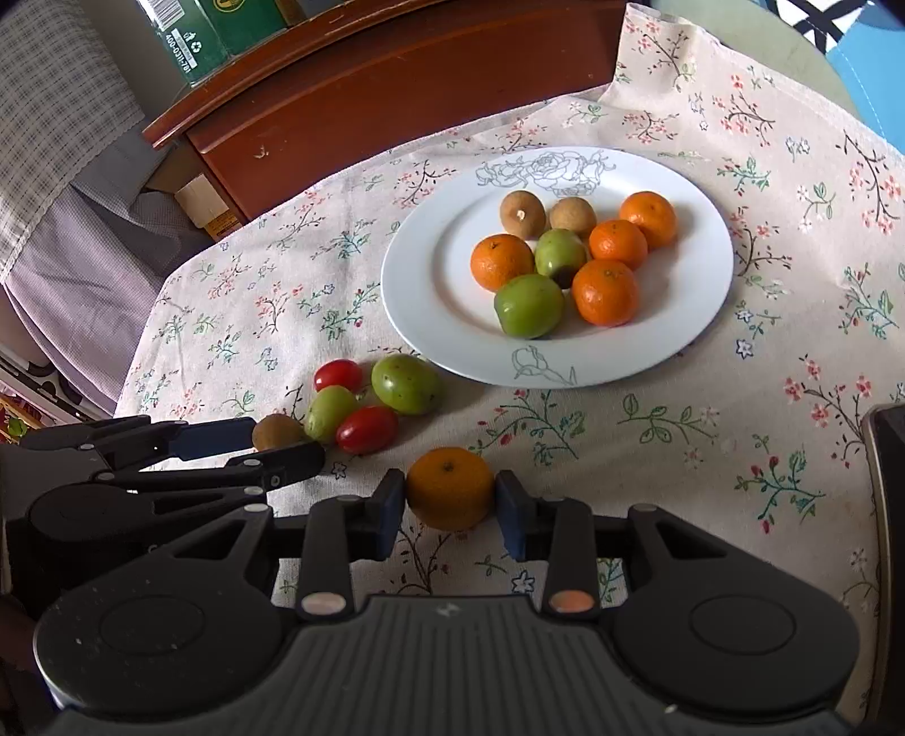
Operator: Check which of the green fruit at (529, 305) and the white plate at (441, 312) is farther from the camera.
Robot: white plate
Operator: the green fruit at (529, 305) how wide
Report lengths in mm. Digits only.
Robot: 31
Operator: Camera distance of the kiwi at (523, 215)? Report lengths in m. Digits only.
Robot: 0.221
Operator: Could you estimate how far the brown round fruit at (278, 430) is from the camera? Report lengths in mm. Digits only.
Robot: 200
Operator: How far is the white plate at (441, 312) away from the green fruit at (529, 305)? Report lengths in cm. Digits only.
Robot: 5.6
